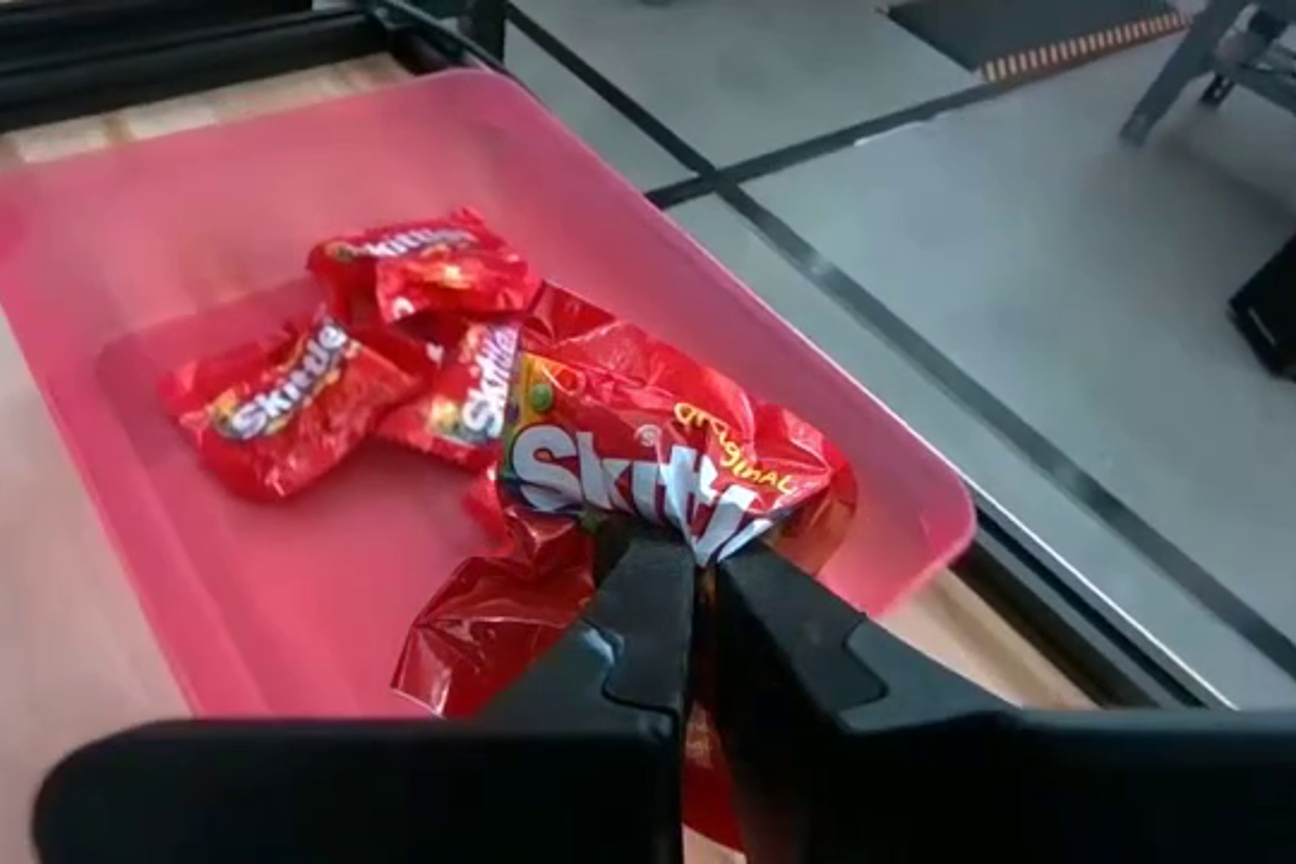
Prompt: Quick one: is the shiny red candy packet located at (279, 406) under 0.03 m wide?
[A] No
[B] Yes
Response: A

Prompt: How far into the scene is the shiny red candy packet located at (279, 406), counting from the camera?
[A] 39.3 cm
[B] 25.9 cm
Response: B

